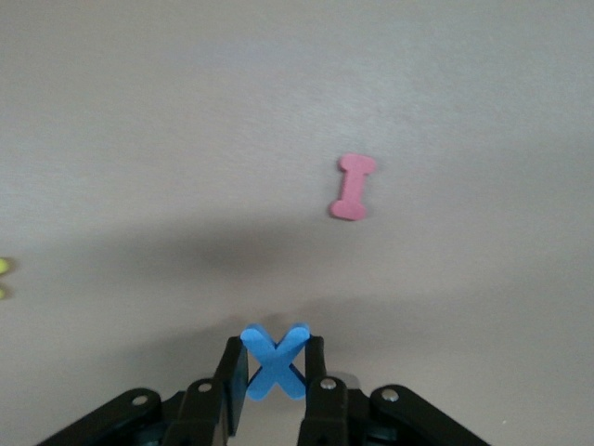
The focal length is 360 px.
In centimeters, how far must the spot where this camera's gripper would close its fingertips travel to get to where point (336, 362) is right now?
4.5

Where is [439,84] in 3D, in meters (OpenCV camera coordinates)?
(0.070, -0.070, 0.177)

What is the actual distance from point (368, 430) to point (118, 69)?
188 mm

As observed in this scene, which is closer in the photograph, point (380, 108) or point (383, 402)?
point (383, 402)

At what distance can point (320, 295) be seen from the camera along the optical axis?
0.19 meters

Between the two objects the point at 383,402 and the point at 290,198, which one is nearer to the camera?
the point at 383,402

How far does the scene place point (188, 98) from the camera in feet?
0.58

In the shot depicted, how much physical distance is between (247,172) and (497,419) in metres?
0.19

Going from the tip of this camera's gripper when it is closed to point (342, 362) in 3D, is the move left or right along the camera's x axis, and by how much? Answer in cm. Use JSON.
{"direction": "right", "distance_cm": 3.5}

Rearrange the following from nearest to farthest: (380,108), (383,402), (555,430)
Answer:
1. (383,402)
2. (380,108)
3. (555,430)

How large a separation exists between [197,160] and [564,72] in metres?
0.19

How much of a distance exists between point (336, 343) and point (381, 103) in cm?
12.6

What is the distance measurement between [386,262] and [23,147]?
0.632 ft

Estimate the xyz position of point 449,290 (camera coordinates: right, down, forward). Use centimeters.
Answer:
(8.0, 3.5, 18.9)

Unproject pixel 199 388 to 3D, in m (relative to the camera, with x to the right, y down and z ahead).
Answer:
(-0.032, 0.053, 0.115)

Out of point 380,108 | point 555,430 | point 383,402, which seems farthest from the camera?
point 555,430

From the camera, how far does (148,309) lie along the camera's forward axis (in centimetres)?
18.8

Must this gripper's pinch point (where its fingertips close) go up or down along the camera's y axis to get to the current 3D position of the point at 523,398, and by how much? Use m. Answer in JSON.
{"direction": "down", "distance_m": 0.036}

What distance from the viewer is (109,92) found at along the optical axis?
17.6 cm

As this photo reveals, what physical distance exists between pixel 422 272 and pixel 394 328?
33mm

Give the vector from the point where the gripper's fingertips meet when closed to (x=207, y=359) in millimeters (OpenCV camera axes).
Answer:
(-38, 12, 28)

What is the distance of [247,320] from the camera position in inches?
7.47

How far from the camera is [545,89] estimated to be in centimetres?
17.8

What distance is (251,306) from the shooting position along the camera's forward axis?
0.19 m

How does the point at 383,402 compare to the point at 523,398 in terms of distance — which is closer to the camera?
the point at 383,402

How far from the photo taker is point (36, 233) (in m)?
0.18

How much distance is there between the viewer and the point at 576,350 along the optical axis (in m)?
0.19
